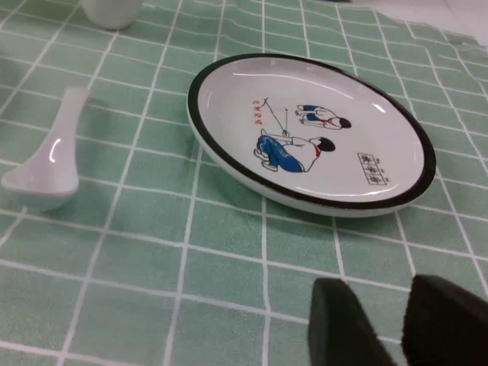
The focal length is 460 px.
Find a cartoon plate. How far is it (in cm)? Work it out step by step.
Position in the image: (309, 132)
Edges: (192, 82), (426, 189)
Size in the image = √((426 − 192)² + (189 − 82)²) = 257 px
Actual size ≈ 19.1 cm
Depth = focal length × actual size / size in the image = 460 × 19.1 / 257 = 34.2 cm
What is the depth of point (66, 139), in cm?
31.1
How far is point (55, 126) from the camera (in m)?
0.32
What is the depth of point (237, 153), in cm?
34.0
